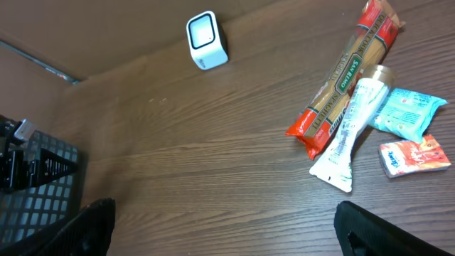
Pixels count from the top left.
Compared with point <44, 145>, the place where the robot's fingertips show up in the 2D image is lower.
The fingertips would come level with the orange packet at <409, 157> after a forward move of 9 in.
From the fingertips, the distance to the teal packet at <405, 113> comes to 16 in.
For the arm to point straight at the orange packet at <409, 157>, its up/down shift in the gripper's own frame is 4 in down.
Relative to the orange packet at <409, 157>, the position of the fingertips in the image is lower.
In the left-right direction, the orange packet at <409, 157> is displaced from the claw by 11 in to the right.
